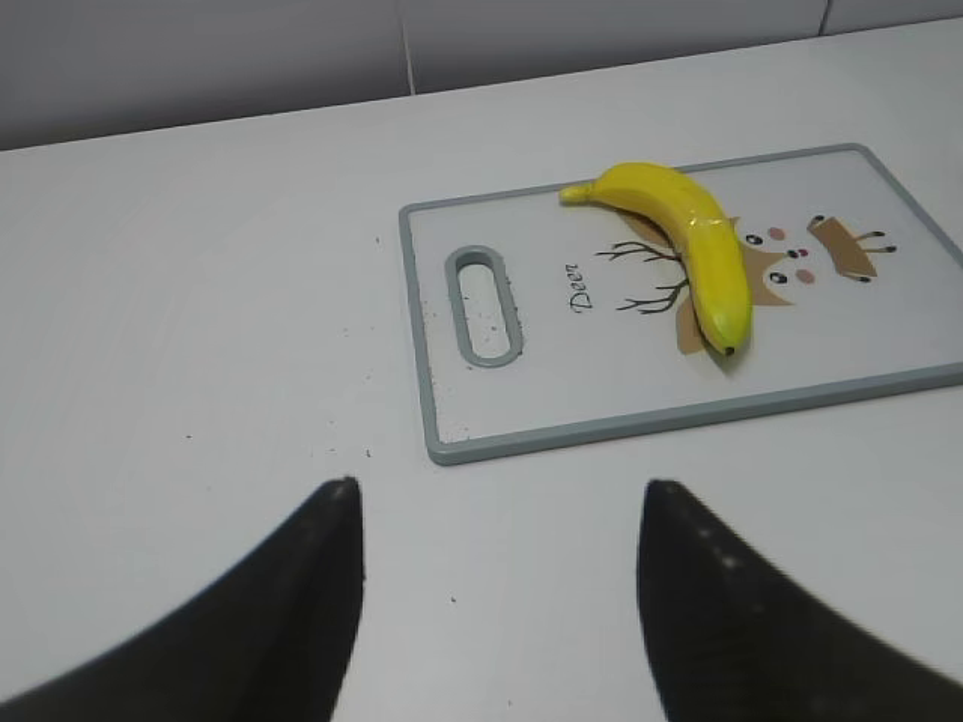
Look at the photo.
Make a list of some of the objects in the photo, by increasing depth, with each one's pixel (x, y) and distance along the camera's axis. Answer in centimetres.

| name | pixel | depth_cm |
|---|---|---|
| yellow banana | [703, 235] | 48.2 |
| white cutting board | [858, 295] | 48.3 |

